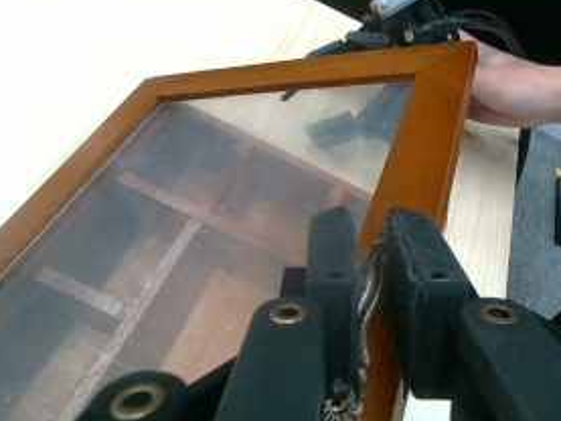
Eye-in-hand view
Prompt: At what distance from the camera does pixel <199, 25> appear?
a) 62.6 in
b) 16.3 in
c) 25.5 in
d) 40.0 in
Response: b)

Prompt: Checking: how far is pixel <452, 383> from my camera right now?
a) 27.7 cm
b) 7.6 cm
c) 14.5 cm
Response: b)

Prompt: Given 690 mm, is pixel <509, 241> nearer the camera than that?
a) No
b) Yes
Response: b)

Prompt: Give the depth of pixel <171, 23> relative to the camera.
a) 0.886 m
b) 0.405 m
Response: b)

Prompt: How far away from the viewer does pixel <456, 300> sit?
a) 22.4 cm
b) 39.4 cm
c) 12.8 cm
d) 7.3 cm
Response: d)

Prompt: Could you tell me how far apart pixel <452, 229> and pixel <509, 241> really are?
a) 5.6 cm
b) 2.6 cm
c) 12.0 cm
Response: a)

